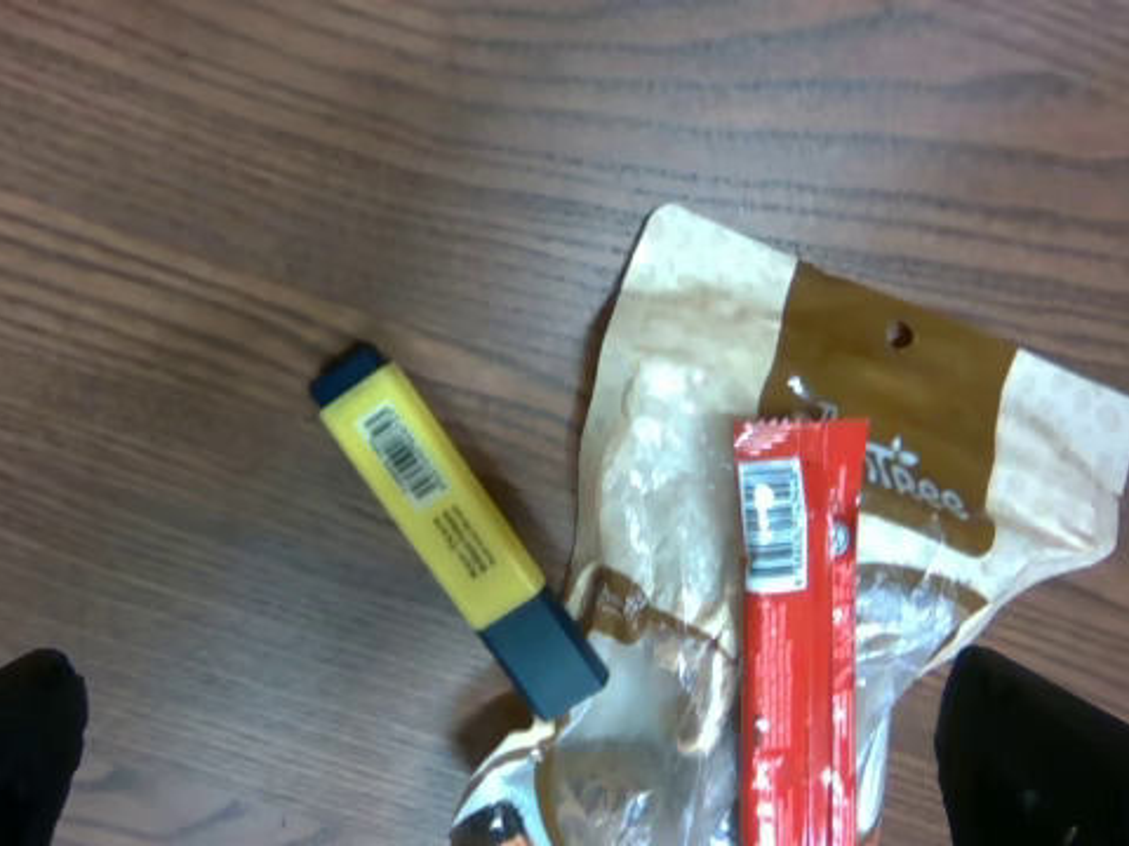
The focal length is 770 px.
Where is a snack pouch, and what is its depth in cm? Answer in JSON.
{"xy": [749, 337], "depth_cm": 20.5}
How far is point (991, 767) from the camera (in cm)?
8.1
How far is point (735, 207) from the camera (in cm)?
21.3
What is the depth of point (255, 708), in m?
0.239
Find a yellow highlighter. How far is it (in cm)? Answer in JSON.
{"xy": [382, 424], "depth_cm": 20.7}
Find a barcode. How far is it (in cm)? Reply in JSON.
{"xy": [775, 515], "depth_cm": 18.7}
